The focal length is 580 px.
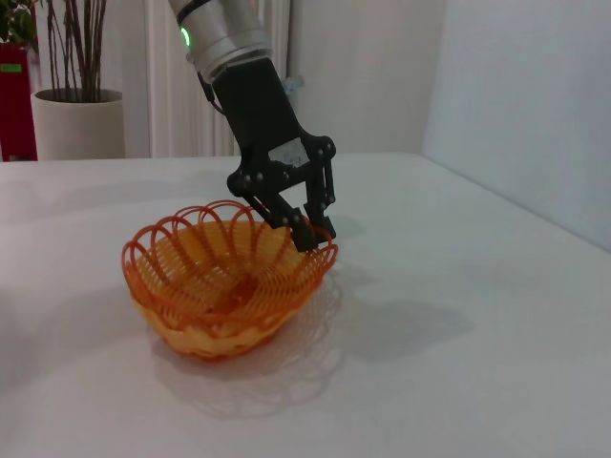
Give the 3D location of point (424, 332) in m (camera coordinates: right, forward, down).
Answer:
(0.079, 0.408, 0.072)

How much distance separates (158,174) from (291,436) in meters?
0.438

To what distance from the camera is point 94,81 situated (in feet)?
6.564

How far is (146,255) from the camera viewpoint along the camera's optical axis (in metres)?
0.415

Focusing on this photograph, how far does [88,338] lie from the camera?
374 mm

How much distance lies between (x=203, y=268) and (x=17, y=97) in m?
2.315

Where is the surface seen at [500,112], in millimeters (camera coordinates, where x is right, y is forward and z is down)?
(225, 692, -141)

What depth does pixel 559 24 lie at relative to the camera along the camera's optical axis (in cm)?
60.2

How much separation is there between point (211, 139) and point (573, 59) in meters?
1.366

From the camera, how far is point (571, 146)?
60.3 centimetres

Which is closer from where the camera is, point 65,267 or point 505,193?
point 65,267

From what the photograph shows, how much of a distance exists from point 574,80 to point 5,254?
554 millimetres

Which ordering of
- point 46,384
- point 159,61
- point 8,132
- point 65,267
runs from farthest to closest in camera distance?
point 8,132 → point 159,61 → point 65,267 → point 46,384

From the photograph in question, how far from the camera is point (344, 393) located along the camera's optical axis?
0.343m

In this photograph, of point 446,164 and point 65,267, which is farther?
point 446,164

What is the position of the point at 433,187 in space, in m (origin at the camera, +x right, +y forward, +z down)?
(0.149, 0.708, -0.053)

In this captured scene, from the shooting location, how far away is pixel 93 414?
0.313 meters

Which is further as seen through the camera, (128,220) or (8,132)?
(8,132)

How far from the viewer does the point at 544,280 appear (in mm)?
499

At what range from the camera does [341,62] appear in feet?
4.801

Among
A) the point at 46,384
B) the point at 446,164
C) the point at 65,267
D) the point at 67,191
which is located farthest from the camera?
the point at 446,164

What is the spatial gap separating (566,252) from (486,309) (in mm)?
165

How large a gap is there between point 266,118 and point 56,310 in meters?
0.196
